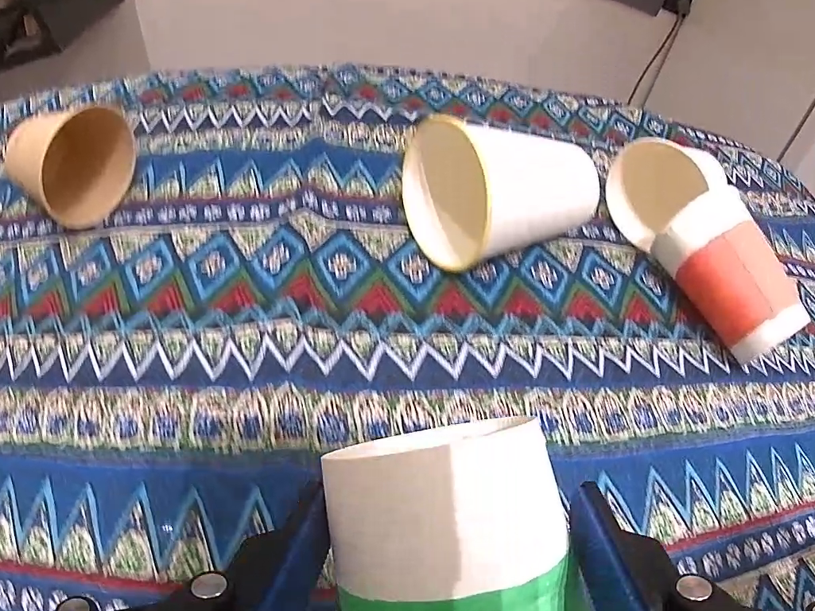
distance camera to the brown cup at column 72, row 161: 0.22 m
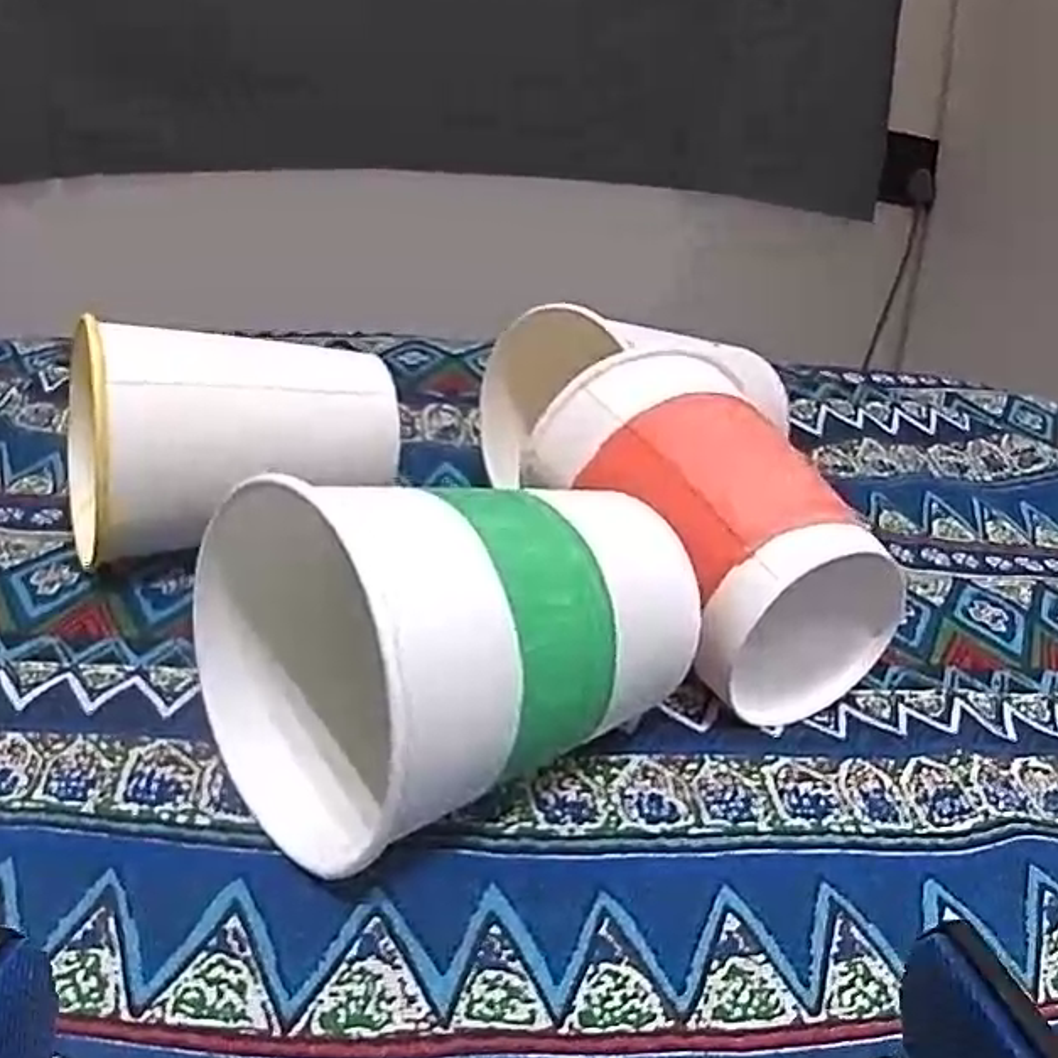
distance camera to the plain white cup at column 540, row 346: 0.32 m
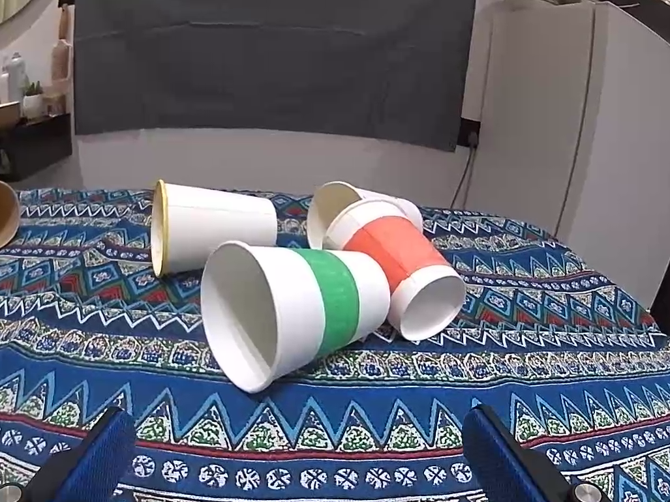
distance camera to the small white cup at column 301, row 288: 0.18 m
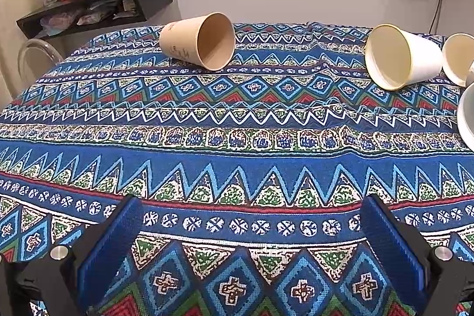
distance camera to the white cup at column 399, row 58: 0.26 m
